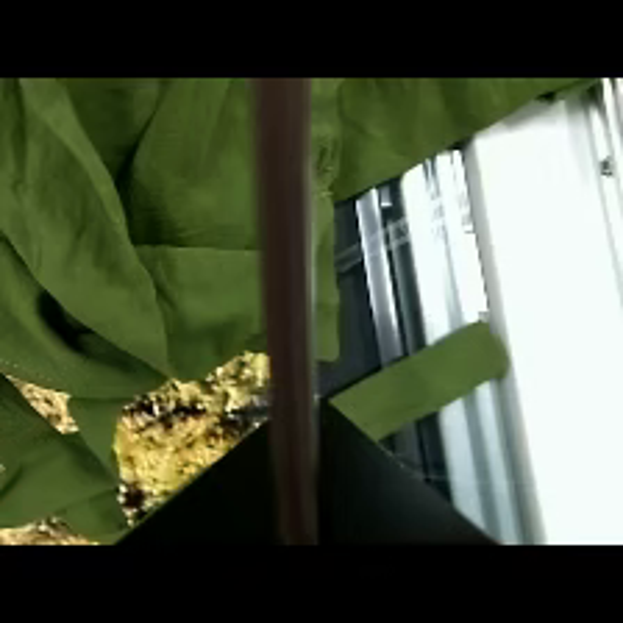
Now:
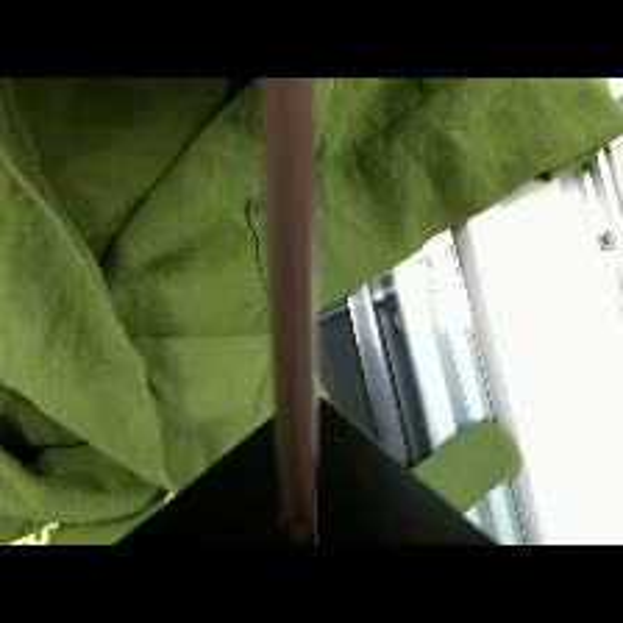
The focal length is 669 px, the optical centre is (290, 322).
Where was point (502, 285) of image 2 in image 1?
[502, 199]
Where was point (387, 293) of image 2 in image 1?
[395, 200]
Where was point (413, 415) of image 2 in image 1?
[409, 313]
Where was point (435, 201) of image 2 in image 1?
[444, 114]
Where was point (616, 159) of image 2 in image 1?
out of view
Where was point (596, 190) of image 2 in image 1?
[599, 117]
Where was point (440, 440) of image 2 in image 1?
[434, 338]
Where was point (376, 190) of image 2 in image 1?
[389, 100]
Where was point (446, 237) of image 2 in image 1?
[452, 150]
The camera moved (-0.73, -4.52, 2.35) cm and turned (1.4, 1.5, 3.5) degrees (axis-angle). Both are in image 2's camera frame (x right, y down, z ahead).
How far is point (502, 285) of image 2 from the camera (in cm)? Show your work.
In image 1: (502, 199)
Lens distortion: small
Without the rotation = (502, 199) rotated by (-1.4, -1.5, -3.5) degrees = (475, 205)
Parallax in y = 205 − 285 = -80 px
Pixels from centre = 205 − 322 = -117 px
Depth = (focal length × move down − pixels from centre × move ahead) ÷ parallax = (669 × (-4.52) − (-117) × 2.35) ÷ (-80) = (-3023.88 − (-274.95)) ÷ (-80) = -2748.93 ÷ (-80) = 34.4 cm
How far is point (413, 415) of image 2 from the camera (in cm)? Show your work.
In image 1: (409, 313)
Lens distortion: small
Without the rotation = (409, 313) rotated by (-1.4, -1.5, -3.5) degrees = (391, 323)
Parallax in y = 323 − 415 = -92 px
Pixels from centre = 323 − 322 = 1 px
Depth = (focal length × move down − pixels from centre × move ahead) ÷ parallax = (669 × (-4.52) − 1 × 2.35) ÷ (-92) = (-3023.88 − 2.35) ÷ (-92) = -3026.23 ÷ (-92) = 32.9 cm
